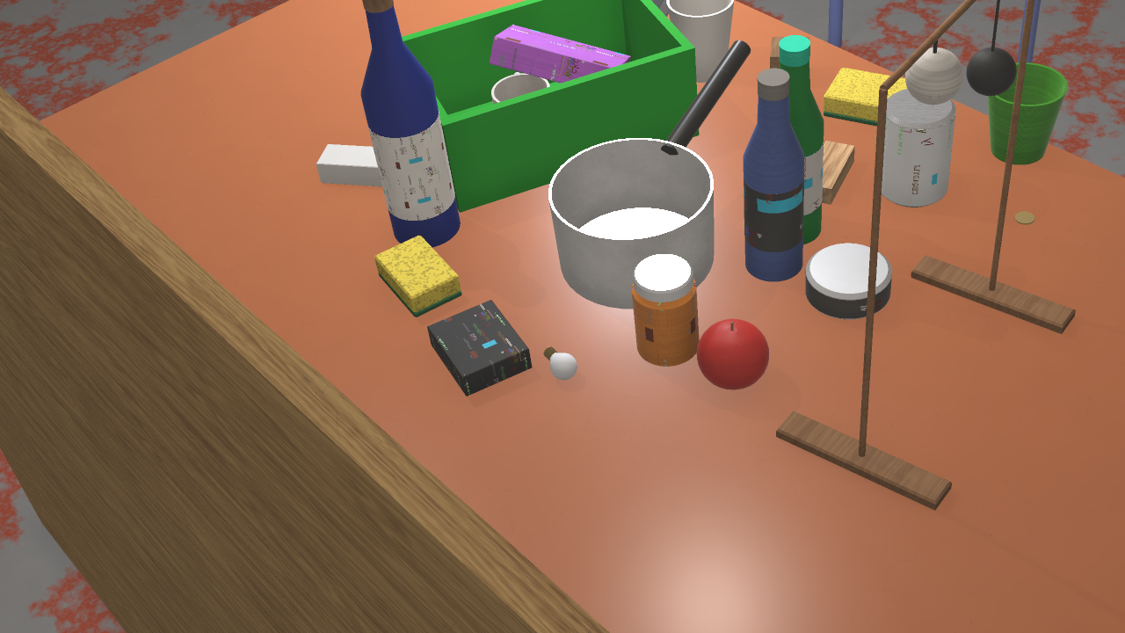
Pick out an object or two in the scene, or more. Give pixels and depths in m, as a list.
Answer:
- bottle (773, 185): 1.378 m
- ball (935, 76): 1.048 m

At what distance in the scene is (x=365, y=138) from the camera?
5.681 feet

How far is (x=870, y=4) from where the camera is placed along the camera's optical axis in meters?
3.014

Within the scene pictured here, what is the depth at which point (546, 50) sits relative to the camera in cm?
161.5

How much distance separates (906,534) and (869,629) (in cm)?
10.5

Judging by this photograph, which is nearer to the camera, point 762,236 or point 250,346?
point 250,346

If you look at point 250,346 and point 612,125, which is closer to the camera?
point 250,346

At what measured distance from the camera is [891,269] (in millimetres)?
1412

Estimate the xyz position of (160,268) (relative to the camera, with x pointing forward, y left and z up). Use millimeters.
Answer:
(732, 209, 25)

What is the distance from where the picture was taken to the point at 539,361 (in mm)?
1412

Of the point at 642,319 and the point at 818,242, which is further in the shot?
the point at 818,242

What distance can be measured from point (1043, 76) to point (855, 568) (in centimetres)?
65.9

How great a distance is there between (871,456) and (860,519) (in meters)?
0.064

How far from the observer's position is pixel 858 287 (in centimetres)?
139.1

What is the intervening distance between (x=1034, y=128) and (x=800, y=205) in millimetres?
306

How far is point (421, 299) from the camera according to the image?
146.8cm

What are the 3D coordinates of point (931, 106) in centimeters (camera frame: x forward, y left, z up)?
(147.2, -38.4, 21.9)

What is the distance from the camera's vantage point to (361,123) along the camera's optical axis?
175.6 cm
